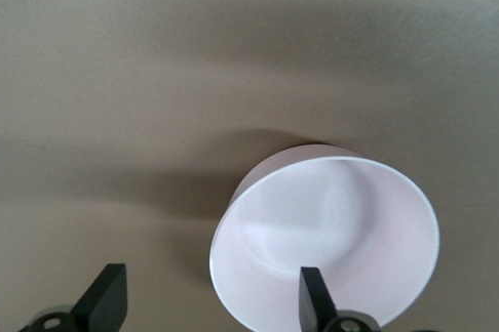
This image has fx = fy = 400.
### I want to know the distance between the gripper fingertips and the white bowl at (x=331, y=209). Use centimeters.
11.3 centimetres

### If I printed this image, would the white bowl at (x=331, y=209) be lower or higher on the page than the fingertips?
higher

